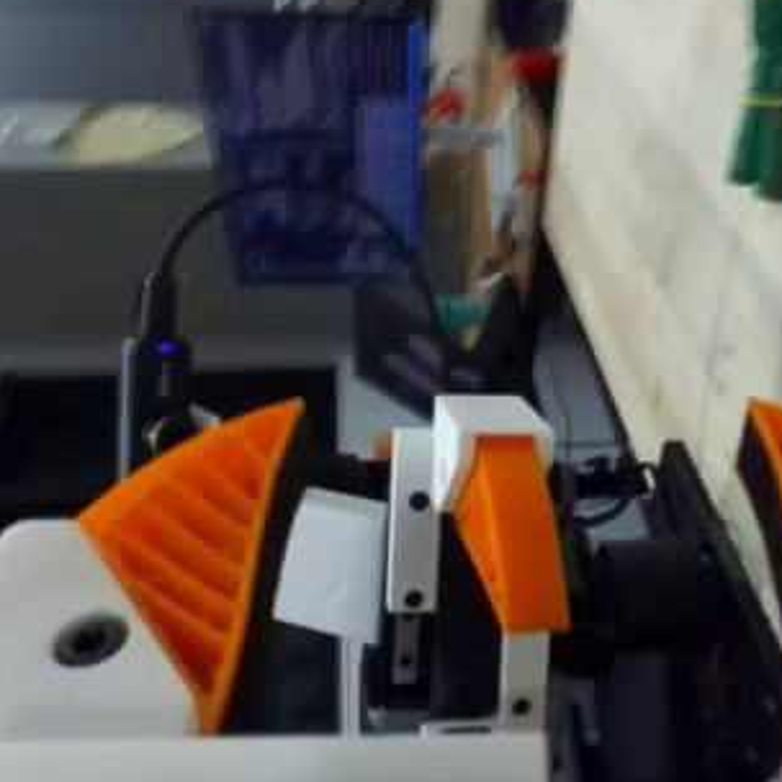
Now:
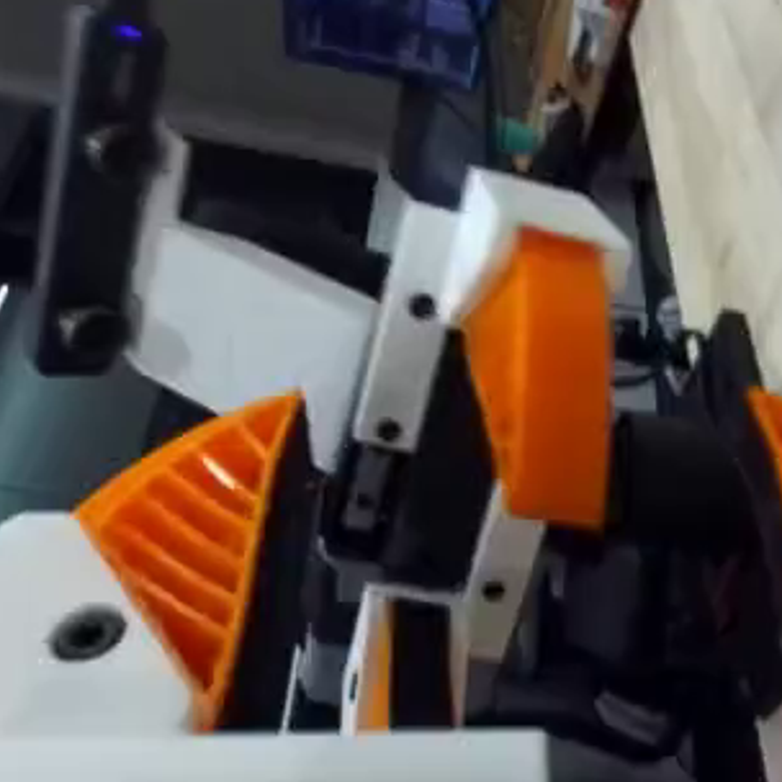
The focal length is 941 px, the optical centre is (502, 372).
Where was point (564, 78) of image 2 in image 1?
[493, 254]
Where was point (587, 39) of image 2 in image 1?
[507, 218]
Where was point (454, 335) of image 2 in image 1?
[446, 517]
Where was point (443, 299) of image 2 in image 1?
[434, 493]
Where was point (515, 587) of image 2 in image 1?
[537, 701]
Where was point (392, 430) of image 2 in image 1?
[416, 598]
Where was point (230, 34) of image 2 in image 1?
[179, 271]
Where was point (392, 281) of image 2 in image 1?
[393, 486]
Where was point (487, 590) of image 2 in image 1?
[515, 707]
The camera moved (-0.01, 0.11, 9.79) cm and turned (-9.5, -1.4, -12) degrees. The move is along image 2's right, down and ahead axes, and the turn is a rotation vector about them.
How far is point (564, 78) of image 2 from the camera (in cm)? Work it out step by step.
Match in image 1: (493, 254)
Lens distortion: small
Corrected for the turn = (493, 254) rotated by (9.5, 1.4, 12) degrees = (558, 95)
Parallax in y = 95 - 78 = 17 px
Pixels from centre = 95 - 372 = -277 px
Depth = (focal length * move down - pixels from centre * move ahead) / parallax = (941 * 0.11 - (-277) * 9.79) / 17 = (103.51 - (-2711.83)) / 17 = 2815.34 / 17 = 165.6 cm
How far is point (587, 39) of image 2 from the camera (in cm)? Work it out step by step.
Match in image 1: (507, 218)
Lens distortion: small
Corrected for the turn = (507, 218) rotated by (9.5, 1.4, 12) degrees = (581, 60)
Parallax in y = 60 - 39 = 21 px
Pixels from centre = 60 - 372 = -312 px
Depth = (focal length * move down - pixels from centre * move ahead) / parallax = (941 * 0.11 - (-312) * 9.79) / 21 = (103.51 - (-3054.48)) / 21 = 3157.99 / 21 = 150.4 cm
